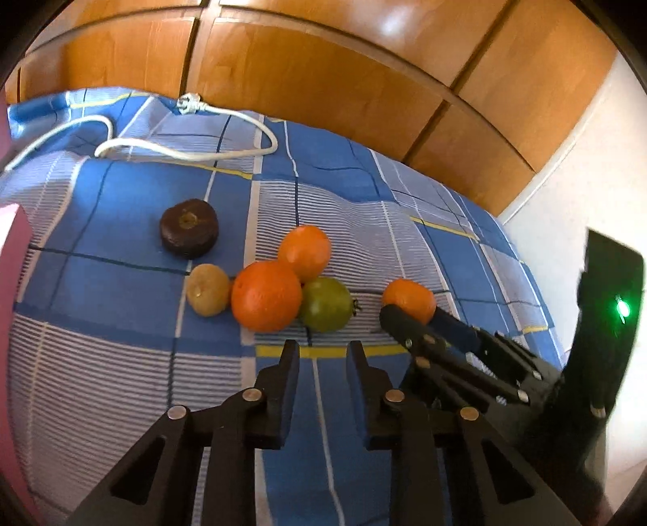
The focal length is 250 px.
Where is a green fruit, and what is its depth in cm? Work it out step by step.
Location: (326, 306)
Opposite edges: (323, 332), (331, 278)
Apparent size = sqrt((331 - 323)**2 + (332 - 278)**2) = 55 px
Actual size ~ 3.1 cm
Depth = focal length * actual size / apparent size = 250 * 3.1 / 55 = 14.1 cm
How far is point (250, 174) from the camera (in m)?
0.199
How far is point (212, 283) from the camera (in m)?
0.119
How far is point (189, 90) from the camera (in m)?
0.230
